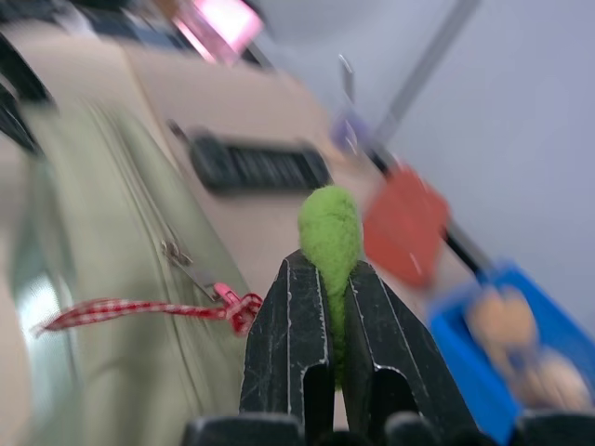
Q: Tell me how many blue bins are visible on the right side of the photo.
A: There is one blue bin on the right side.
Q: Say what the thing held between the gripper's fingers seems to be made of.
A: It seems to be made of a soft, fuzzy green fabric or yarn.
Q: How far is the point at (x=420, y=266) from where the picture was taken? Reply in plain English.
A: I'd estimate 45.6 centimetres.
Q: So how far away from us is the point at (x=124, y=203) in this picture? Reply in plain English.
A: Depth: 19.4 centimetres.
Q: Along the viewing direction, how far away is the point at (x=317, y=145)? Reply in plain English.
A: Roughly 66.1 centimetres.
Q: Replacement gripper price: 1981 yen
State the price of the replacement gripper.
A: 1981 yen
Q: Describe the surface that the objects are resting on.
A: The objects are on a beige or light tan tabletop next to a pale grey wall or panel.
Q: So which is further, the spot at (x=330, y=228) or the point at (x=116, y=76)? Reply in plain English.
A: The point at (x=116, y=76), by depth.
